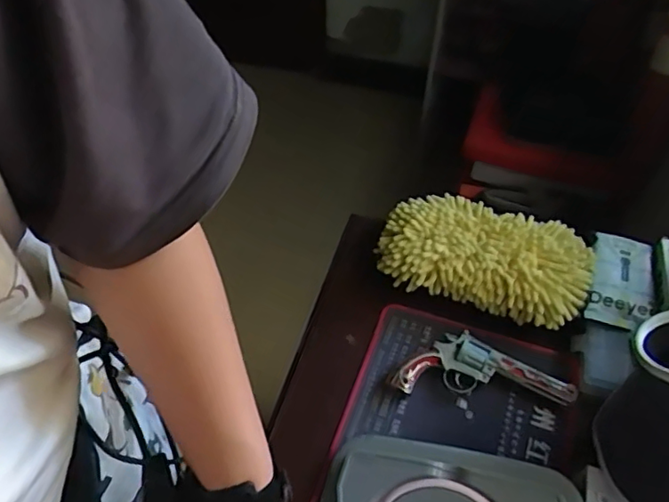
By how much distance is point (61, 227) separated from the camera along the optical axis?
0.292 m

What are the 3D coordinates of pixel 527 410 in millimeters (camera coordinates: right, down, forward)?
(221, 182, 647)

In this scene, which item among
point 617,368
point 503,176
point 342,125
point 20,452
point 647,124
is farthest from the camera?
point 342,125

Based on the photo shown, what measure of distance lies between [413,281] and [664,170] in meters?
0.634

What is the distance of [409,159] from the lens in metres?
1.500

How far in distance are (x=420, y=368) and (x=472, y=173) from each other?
74.4 centimetres

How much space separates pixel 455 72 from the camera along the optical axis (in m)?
1.381

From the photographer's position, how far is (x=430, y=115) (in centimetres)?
141.0

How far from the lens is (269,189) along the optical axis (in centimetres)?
175.0

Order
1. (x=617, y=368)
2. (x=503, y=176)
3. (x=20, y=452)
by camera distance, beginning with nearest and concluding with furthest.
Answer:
(x=20, y=452), (x=617, y=368), (x=503, y=176)

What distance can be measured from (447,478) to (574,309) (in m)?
0.264

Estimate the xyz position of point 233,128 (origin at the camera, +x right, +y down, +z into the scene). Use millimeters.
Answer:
(-56, -68, 315)

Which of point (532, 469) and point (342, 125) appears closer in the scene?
point (532, 469)

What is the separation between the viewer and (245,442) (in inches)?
13.76

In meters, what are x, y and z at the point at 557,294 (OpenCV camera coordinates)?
(0.266, 0.052, 0.678)

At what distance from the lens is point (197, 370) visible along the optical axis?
13.45 inches

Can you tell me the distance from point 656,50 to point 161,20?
939 mm

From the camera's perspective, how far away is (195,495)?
1.149 ft

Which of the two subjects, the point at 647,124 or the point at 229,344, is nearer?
the point at 229,344

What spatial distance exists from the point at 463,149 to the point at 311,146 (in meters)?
0.556

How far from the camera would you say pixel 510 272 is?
0.692m

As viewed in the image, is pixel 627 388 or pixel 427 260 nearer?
pixel 627 388

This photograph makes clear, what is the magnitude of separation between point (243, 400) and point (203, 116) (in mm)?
176
